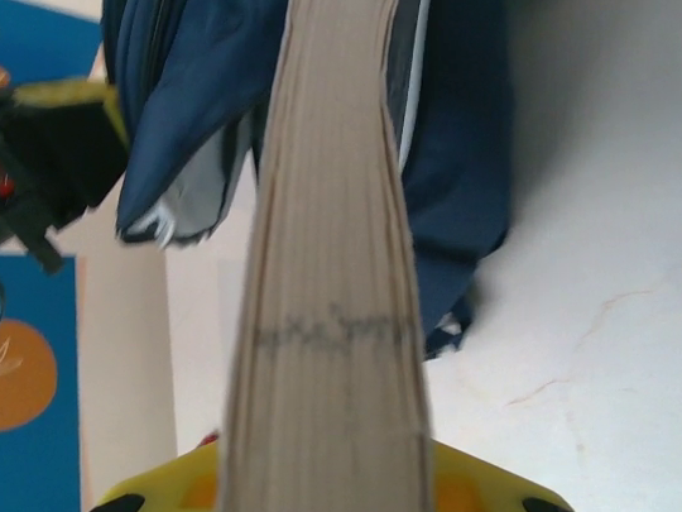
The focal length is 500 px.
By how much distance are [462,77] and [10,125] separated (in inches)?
8.46

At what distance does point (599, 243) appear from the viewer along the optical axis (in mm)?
255

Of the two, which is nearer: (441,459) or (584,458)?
(441,459)

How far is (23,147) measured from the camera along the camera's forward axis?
0.753 feet

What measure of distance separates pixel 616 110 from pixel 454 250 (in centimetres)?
10.5

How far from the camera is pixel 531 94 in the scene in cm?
28.8

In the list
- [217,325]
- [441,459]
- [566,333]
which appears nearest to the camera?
[441,459]

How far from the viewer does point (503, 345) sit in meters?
0.30

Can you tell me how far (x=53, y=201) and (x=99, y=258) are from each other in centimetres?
64.2

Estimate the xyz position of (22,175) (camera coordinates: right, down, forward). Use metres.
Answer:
(-0.139, -0.035, 0.210)

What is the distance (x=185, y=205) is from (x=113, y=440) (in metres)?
0.64

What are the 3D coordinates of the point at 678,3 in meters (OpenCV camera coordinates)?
(0.153, -0.114, 0.230)

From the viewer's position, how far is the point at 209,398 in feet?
2.19

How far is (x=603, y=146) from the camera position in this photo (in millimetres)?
255

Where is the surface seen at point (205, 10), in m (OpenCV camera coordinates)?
(-0.056, -0.101, 0.203)

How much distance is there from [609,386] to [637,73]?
0.500ft

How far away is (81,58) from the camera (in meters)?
0.71

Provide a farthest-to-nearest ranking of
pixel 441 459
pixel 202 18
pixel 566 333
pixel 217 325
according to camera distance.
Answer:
pixel 217 325 > pixel 566 333 > pixel 202 18 > pixel 441 459

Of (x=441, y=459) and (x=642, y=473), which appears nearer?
(x=441, y=459)

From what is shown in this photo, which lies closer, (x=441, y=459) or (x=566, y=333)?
(x=441, y=459)

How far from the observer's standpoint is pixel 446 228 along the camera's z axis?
261mm

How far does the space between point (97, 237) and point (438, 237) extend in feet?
2.45

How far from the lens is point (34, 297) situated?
30.06 inches
